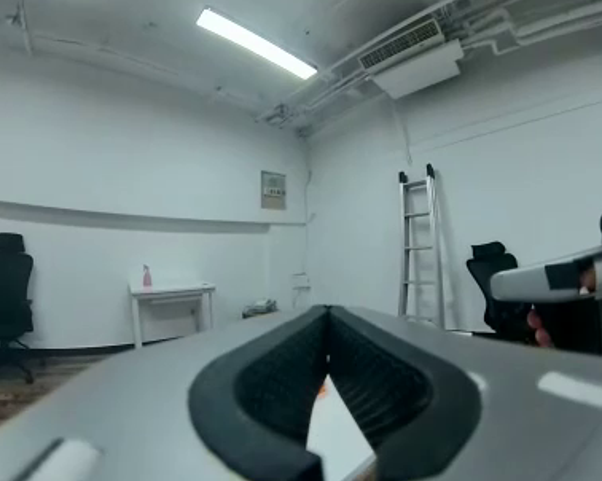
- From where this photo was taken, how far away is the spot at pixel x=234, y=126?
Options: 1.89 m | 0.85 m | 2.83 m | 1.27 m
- 2.83 m
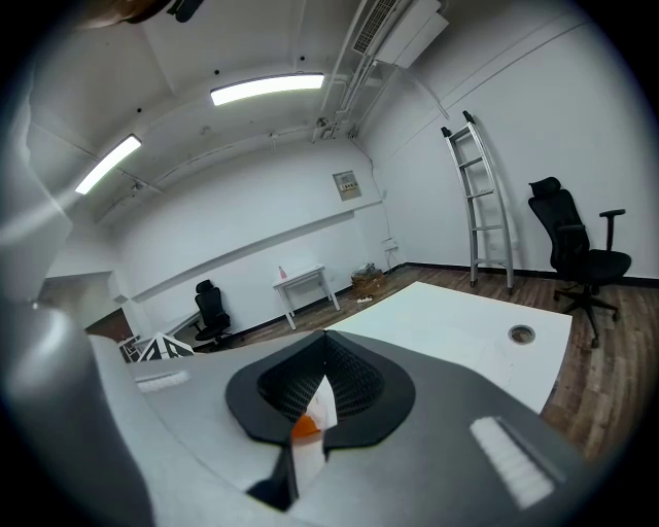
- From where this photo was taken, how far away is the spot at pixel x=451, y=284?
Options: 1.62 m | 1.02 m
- 1.62 m
